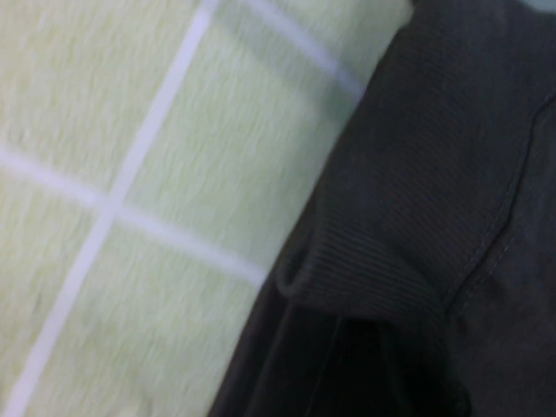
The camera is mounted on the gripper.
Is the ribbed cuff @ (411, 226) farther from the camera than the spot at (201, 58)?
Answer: Yes
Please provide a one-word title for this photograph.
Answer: Clothing
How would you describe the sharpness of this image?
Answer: Soft and somewhat blurry
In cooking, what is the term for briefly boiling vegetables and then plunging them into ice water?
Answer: Blanching
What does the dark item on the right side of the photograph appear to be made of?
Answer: It appears to be made of woven or knitted fabric.
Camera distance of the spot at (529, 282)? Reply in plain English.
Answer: Looking through the camera, the spot at (529, 282) is about 6 inches away.
